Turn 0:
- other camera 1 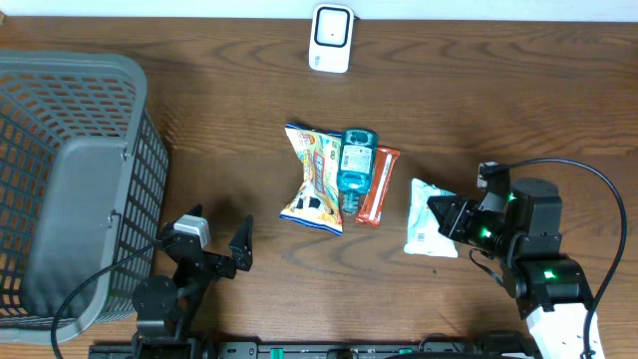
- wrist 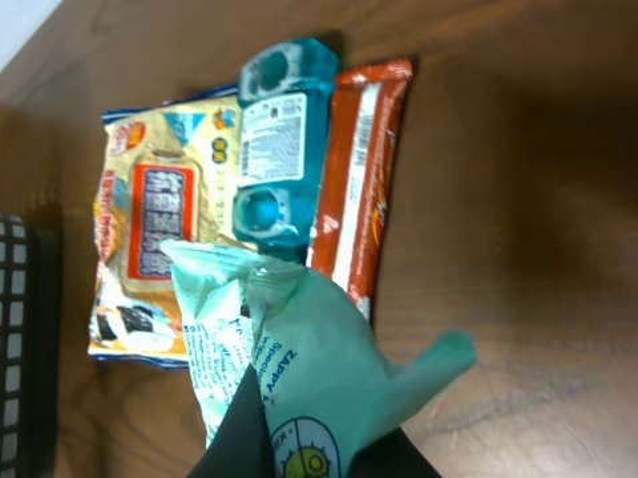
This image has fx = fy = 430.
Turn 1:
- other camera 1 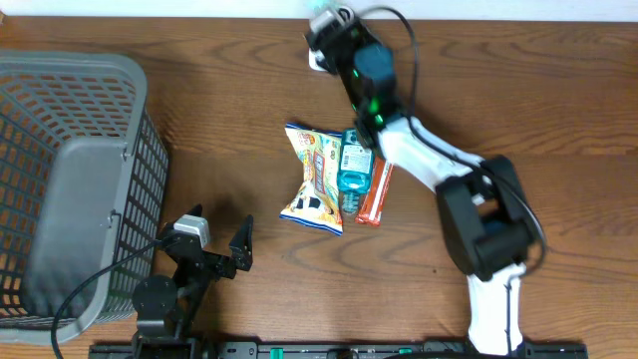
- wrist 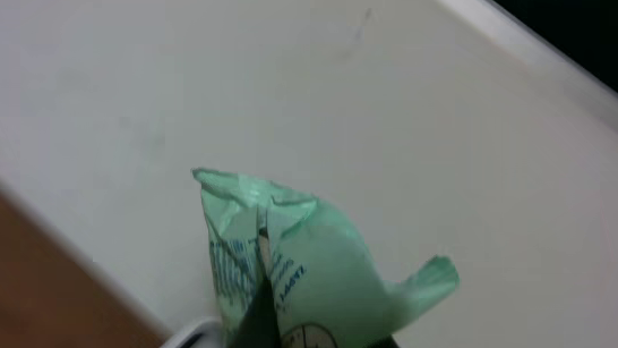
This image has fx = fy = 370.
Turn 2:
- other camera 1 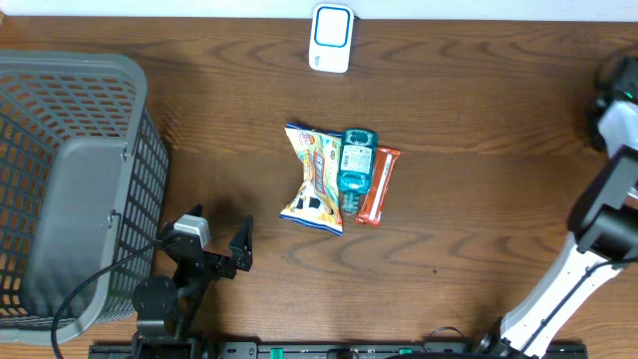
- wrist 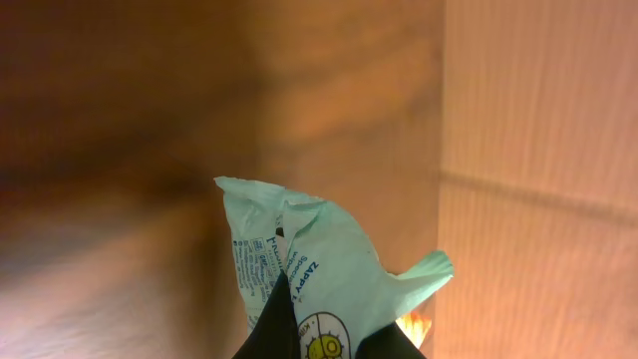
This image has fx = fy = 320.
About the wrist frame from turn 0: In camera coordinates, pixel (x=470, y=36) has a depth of 25 centimeters.
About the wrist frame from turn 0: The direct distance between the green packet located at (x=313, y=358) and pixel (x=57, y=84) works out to 68 centimeters.
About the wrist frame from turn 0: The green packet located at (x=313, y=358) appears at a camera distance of 7 centimeters.
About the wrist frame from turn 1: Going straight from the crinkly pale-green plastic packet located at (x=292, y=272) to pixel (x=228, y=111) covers 22 centimeters.
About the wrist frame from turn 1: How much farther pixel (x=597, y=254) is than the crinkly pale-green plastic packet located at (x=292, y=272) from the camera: 16 centimeters.
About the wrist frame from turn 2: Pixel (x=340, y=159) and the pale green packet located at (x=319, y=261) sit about 12 centimeters from each other.
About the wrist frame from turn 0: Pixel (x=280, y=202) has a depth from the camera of 27 centimeters.
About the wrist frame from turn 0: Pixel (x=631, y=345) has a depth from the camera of 19 centimeters.
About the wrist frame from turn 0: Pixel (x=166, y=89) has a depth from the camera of 42 centimeters.
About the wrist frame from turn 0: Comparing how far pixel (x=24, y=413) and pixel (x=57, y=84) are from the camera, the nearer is pixel (x=24, y=413).
